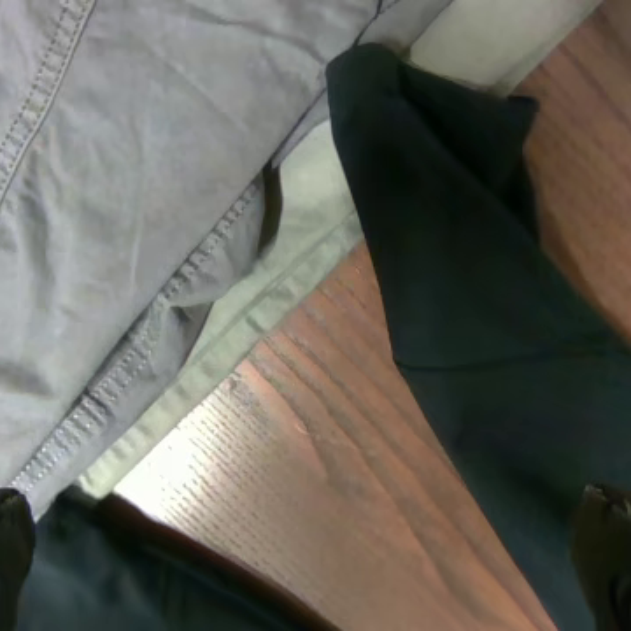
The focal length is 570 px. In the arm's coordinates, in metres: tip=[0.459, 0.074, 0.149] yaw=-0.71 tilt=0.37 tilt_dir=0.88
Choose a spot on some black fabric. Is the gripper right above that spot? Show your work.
Black fabric: pixel (556, 418)
Where the gripper would land: (303, 361)
Error right in the image ≈ 0.110 m
Error up in the image ≈ -0.023 m
Image right, in the arm's axes = (cos(yaw), sin(yaw)) = (cos(-0.71), sin(-0.71)) = (0.758, -0.652)
Image up, in the arm's axes = (-sin(yaw), cos(yaw)) = (0.652, 0.758)
Move = error right × image right + error up × image up = 0.110 × (0.758, -0.652) + (-0.023) × (0.652, 0.758) = (0.068, -0.089) m
Goal = tip + move = (0.459, 0.074) + (0.068, -0.089) = (0.527, -0.015) m
Distance to move = √(0.068² + (-0.089)²) = 0.112 m
Lined up (within 0.02 m)? 0.112 ≥ 0.02, so no
